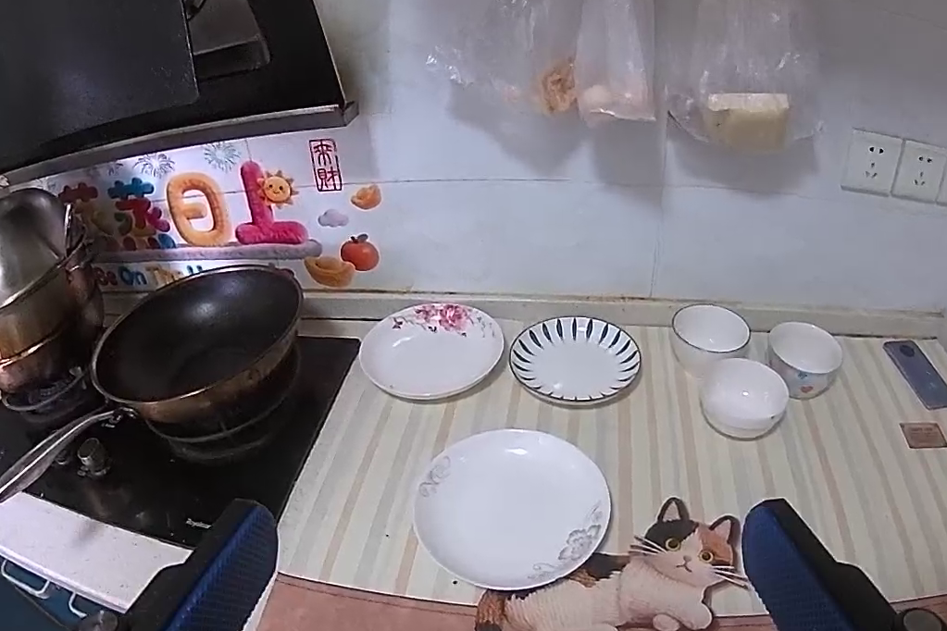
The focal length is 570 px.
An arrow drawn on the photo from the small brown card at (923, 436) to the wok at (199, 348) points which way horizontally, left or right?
left
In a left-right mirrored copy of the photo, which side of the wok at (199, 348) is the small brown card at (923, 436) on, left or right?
left
